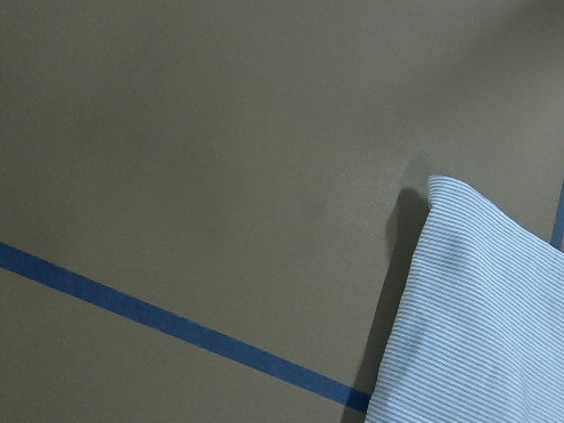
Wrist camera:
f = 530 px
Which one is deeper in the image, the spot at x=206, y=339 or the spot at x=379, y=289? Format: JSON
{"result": "spot at x=379, y=289"}
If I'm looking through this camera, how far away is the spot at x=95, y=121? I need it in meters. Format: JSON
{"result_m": 0.264}
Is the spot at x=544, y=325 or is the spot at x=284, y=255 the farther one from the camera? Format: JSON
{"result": "spot at x=544, y=325"}
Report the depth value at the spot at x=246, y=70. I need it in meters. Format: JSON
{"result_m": 0.299}
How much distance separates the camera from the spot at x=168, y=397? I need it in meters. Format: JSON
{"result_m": 0.252}
